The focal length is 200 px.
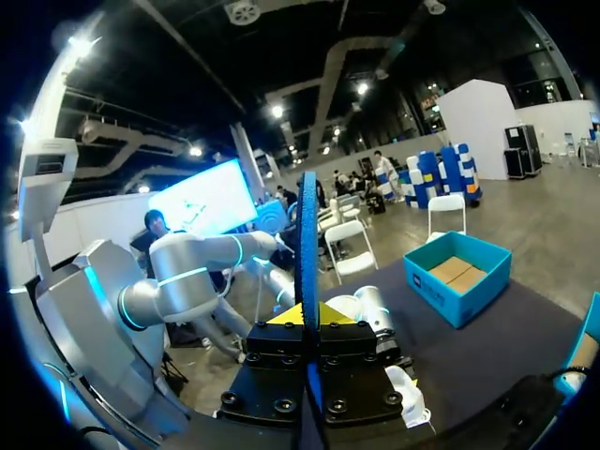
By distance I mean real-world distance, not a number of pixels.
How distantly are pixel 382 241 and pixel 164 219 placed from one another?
10.449 ft

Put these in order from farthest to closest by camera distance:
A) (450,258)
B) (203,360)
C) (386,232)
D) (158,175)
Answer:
(158,175) > (386,232) > (203,360) > (450,258)

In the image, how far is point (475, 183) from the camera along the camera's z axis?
2681 mm

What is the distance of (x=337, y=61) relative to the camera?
374.1 cm

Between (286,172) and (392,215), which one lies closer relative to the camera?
(392,215)

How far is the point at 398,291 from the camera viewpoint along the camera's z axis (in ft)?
2.524

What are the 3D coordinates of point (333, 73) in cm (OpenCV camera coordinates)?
(55.9, -436.4, 419.4)

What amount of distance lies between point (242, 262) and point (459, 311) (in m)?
0.672

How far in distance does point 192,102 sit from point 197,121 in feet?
2.436

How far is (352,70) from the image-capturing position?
4.192m

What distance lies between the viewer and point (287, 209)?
3.503m

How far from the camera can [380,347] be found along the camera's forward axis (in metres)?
0.394

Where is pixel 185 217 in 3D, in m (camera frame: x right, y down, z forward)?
(-1.230, -0.130, 1.610)

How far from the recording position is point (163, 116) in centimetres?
314.9

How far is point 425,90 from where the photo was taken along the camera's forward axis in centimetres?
453.9

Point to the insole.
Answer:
[307, 243]

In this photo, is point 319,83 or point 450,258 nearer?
point 450,258

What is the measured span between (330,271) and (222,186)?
2.045 m
